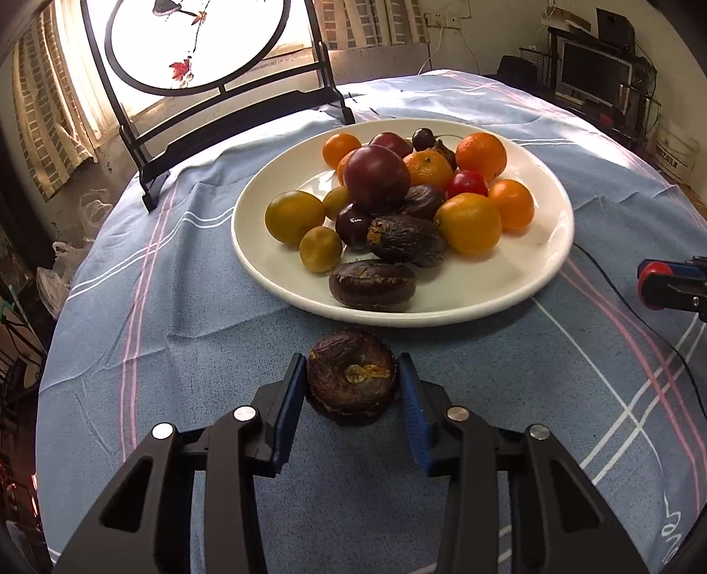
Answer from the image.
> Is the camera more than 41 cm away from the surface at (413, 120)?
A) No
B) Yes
A
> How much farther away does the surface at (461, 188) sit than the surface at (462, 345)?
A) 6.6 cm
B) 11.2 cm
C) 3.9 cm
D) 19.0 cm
C
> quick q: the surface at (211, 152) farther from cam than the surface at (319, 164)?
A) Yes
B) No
A
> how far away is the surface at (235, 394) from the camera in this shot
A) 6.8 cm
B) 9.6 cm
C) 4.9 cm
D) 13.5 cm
D
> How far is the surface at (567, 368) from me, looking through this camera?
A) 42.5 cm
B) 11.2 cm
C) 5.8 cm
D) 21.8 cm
B
